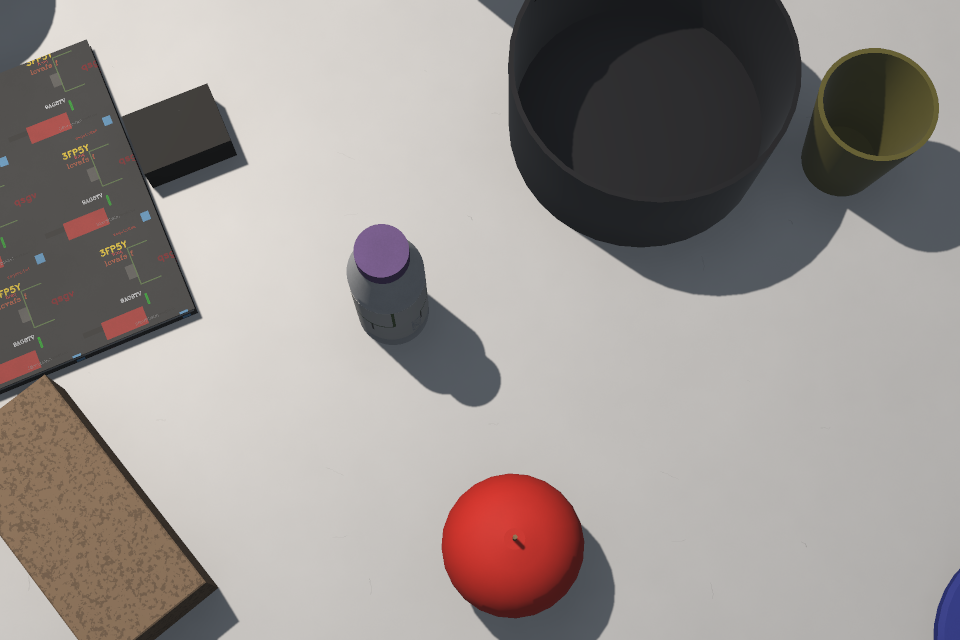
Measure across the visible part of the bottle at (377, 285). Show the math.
True size ≈ 4.2 cm
Edge pixels: (350, 290), (425, 278)
Apparent size = √((425 - 350)² + (290 - 278)²) = 76 px
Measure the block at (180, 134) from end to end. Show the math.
True size ≈ 5.6 cm
Edge pixels: (136, 152), (221, 119)
Apparent size = √((221 - 136)² + (152 - 119)²) = 91 px
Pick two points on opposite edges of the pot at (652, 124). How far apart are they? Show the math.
True size ≈ 16.3 cm
Edge pixels: (509, 124), (788, 124)
Apparent size = 788 - 509 = 279 px
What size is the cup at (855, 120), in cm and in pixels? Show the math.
True size ≈ 9.6 cm
Edge pixels: (801, 161), (923, 71)
Apparent size = √((923 - 801)² + (161 - 71)²) = 152 px
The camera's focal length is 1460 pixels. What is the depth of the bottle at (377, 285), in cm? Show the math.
Depth = focal length · true size / apparent size = 1460 · 4.2 / 76 = 80.7 cm
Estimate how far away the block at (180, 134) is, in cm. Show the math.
Depth = focal length · true size / apparent size = 1460 · 5.6 / 91 = 89.8 cm
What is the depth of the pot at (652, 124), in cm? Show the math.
Depth = focal length · true size / apparent size = 1460 · 16.3 / 279 = 85.3 cm
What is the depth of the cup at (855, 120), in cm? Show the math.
Depth = focal length · true size / apparent size = 1460 · 9.6 / 152 = 92.2 cm
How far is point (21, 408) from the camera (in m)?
0.847
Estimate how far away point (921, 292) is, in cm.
91.3
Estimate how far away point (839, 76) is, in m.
0.868
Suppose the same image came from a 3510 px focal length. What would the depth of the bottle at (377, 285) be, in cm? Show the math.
Depth = focal length · true size / apparent size = 3510 · 4.2 / 76 = 194.0 cm
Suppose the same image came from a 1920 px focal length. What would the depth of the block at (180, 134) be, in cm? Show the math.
Depth = focal length · true size / apparent size = 1920 · 5.6 / 91 = 118.2 cm
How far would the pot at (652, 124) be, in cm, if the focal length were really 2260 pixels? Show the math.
Depth = focal length · true size / apparent size = 2260 · 16.3 / 279 = 132.0 cm
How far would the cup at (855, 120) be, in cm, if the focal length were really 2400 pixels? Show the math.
Depth = focal length · true size / apparent size = 2400 · 9.6 / 152 = 151.6 cm
